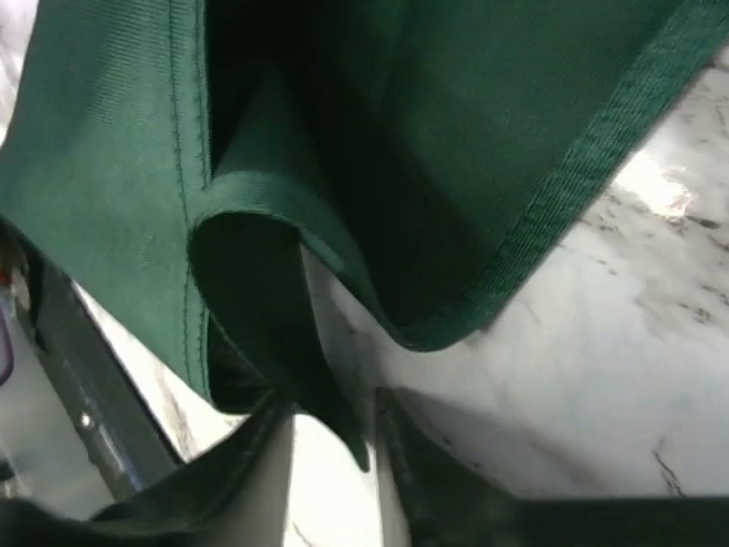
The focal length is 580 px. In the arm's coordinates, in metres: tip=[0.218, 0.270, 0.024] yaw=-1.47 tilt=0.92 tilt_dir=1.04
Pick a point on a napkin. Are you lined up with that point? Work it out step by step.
Napkin: pixel (368, 146)
Spot straight below the gripper: (333, 401)
Error right in the image ≈ 0.004 m
Error up in the image ≈ 0.063 m
Image right, in the arm's axes = (cos(yaw), sin(yaw)) = (cos(-1.47), sin(-1.47)) = (0.101, -0.995)
Image up, in the arm's axes = (-sin(yaw), cos(yaw)) = (0.995, 0.101)
Move = error right * image right + error up * image up = 0.004 * (0.101, -0.995) + 0.063 * (0.995, 0.101) = (0.063, 0.002) m
New position = tip + move = (0.218, 0.270) + (0.063, 0.002) = (0.281, 0.272) m
Length of the move = sqrt(0.063^2 + 0.002^2) = 0.063 m
Lined up (within 0.02 m)? 0.063 >= 0.02, so no
